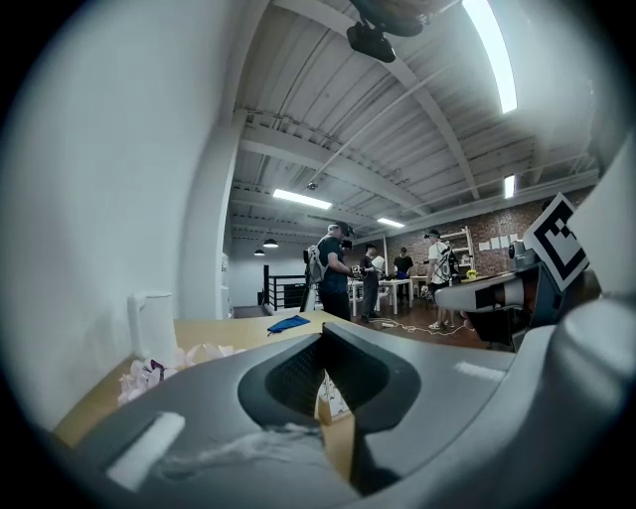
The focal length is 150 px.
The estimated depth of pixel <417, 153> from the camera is 2059 millimetres.
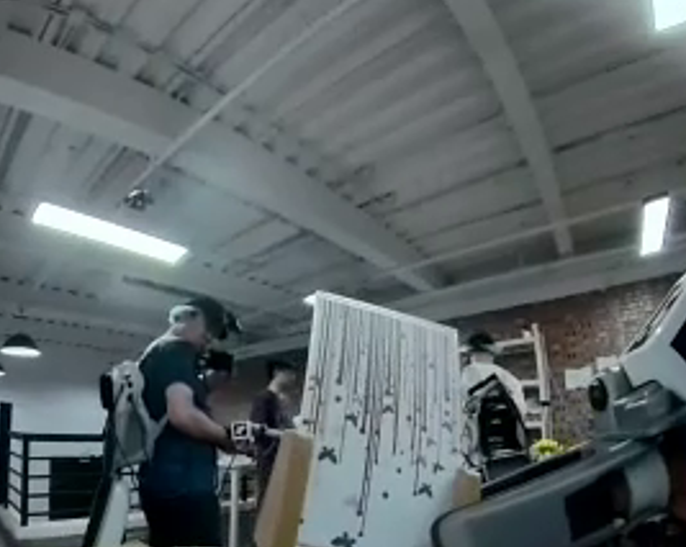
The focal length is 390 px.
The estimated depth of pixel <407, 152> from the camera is 3112 millimetres.
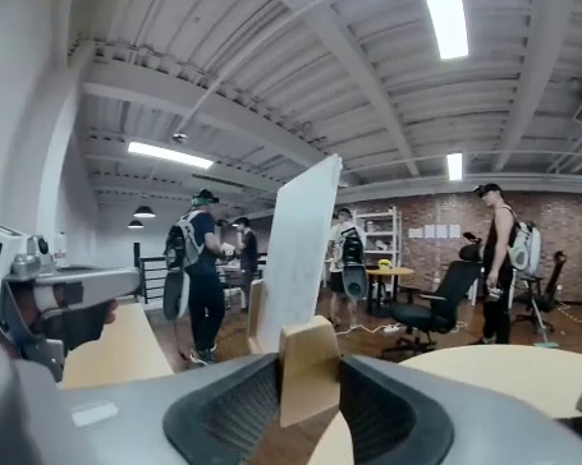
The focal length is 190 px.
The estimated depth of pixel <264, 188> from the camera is 5135 millimetres.
